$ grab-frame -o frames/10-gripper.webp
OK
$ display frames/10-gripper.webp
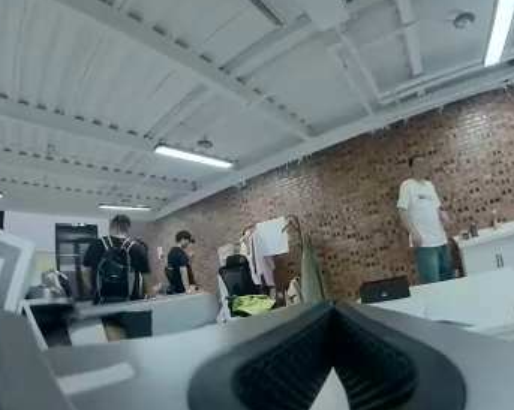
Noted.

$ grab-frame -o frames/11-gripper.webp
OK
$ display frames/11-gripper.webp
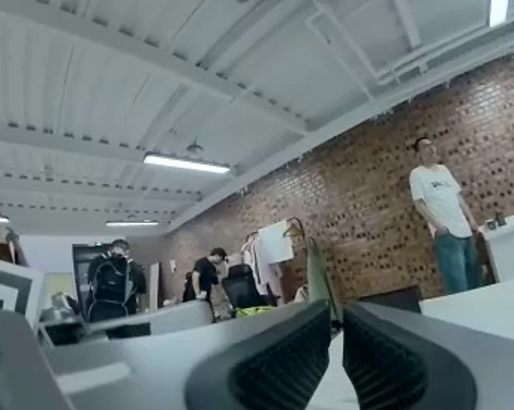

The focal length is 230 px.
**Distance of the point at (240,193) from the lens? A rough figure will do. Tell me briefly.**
Depth: 14 ft.

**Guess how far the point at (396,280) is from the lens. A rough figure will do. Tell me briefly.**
About 7 ft.

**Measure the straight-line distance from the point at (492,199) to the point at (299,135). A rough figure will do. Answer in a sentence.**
The distance is about 9 ft.

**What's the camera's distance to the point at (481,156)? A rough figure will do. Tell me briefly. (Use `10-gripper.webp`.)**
Approximately 5 ft.

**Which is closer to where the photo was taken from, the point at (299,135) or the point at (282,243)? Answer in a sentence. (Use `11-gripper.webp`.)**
That's the point at (282,243).

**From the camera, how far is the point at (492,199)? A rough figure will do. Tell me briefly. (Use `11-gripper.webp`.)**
Maybe 4 ft.

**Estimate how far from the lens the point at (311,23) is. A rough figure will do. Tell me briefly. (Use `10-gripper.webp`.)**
5 ft, roughly.

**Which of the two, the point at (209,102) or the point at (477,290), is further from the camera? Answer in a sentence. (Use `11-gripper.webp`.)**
It's the point at (209,102).

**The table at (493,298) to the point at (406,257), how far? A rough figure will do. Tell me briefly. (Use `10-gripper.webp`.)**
Approximately 7 ft.

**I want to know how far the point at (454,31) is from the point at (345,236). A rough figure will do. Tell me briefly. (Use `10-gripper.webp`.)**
Best guess: 9 ft.

